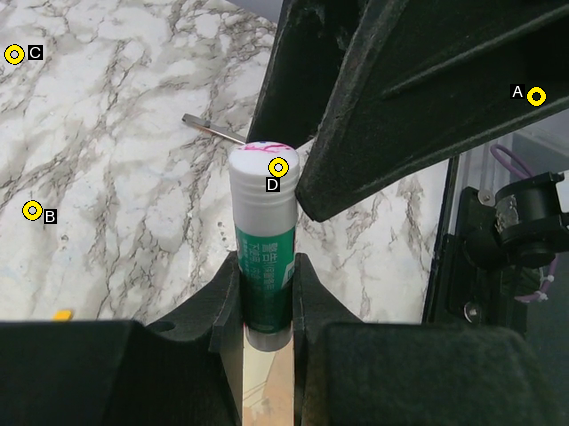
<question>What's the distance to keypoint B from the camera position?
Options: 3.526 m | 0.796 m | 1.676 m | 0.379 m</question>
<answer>0.379 m</answer>
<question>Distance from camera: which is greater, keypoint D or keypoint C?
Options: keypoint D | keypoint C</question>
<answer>keypoint C</answer>
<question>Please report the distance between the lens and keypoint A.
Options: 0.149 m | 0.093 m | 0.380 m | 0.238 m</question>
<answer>0.093 m</answer>
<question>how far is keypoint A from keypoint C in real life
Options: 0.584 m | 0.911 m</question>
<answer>0.584 m</answer>
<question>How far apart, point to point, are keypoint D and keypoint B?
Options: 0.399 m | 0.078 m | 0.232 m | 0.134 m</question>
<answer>0.399 m</answer>
